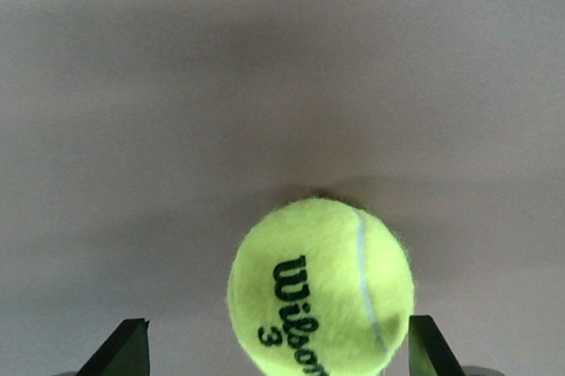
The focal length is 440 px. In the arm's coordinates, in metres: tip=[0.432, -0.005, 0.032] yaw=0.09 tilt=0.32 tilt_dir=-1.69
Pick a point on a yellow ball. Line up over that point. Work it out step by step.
Yellow ball: at (320, 295)
Going straight down, the gripper lands at: (278, 324)
Offset right in the picture ≈ 0.015 m
Offset up in the picture ≈ 0.027 m
Picture right, in the arm's axes = (cos(yaw), sin(yaw)) = (cos(0.09), sin(0.09)) = (0.996, 0.090)
Picture up, in the arm's axes = (-sin(yaw), cos(yaw)) = (-0.090, 0.996)
Move = offset right × picture right + offset up × picture up = 0.015 × (0.996, 0.090) + 0.027 × (-0.090, 0.996) = (0.013, 0.028) m
Target = tip + move = (0.432, -0.005) + (0.013, 0.028) = (0.445, 0.023) m
Length of the move = √(0.013² + 0.028²) = 0.031 m
Already lined up (within 0.02 m)? 0.031 ≥ 0.02, so no
